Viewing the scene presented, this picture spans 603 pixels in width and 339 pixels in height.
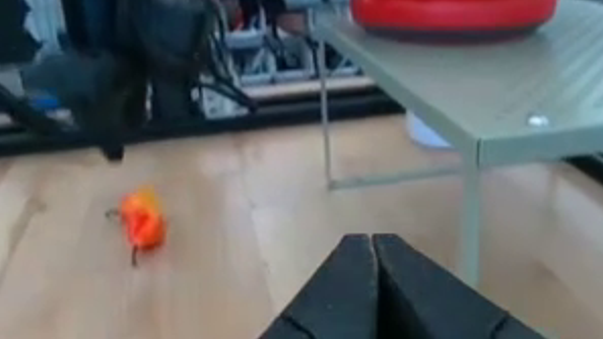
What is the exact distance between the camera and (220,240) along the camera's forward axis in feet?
1.69

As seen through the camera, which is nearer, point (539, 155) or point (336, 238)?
point (539, 155)

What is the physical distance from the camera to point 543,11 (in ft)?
1.35

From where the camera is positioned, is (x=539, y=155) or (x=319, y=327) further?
(x=539, y=155)

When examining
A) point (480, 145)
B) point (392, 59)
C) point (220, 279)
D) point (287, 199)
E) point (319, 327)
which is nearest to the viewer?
point (319, 327)

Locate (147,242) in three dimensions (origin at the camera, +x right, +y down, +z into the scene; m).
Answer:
(-0.119, 0.056, 0.505)

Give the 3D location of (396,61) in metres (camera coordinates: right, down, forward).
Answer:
(0.056, -0.063, 0.381)

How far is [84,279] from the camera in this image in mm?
473

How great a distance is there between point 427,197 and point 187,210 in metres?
0.21

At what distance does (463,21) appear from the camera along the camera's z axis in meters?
0.40

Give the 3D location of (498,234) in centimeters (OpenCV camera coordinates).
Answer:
(15.0, 4.9, 50.0)

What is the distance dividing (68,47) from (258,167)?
269 mm

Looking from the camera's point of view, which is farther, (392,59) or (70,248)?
(70,248)

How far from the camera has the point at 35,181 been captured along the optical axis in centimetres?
65.2

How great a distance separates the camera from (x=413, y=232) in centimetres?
51.1

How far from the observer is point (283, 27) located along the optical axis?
7.892 ft

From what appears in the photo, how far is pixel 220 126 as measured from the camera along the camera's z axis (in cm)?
76.2

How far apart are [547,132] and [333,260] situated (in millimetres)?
191

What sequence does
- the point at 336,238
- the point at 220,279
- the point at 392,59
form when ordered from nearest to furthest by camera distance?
the point at 392,59, the point at 220,279, the point at 336,238

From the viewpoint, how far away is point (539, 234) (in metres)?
0.50

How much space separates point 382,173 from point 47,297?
314 mm

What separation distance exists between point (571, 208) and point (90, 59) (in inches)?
15.28

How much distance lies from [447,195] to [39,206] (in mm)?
368
